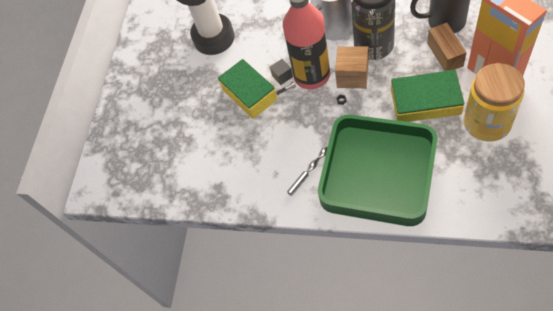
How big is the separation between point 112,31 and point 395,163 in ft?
2.04

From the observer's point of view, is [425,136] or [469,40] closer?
[425,136]

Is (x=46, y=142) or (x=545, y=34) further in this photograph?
(x=545, y=34)

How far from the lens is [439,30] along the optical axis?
102.0cm

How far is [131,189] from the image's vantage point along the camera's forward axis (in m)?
1.01

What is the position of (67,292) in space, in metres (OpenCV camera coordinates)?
(-0.576, 0.377, 1.611)

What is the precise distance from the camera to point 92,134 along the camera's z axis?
3.536 ft

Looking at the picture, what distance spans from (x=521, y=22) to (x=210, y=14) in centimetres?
52.1

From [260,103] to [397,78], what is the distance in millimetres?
238

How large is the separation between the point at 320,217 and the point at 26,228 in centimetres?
114.3

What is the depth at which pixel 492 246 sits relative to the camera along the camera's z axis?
2.917 feet

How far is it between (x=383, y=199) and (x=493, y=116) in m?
0.21

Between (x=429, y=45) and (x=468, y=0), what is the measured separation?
100 mm

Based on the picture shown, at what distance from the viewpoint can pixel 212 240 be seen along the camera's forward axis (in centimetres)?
161.8

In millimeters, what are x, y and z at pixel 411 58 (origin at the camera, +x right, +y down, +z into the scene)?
(242, -175, 1049)

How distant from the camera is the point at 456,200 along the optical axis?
0.91m

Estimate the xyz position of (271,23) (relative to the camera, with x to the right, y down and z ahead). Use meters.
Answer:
(-0.010, -0.257, 1.138)

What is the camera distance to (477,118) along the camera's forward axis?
904mm

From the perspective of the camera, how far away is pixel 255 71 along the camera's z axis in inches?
40.84

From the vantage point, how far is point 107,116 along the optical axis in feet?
3.58
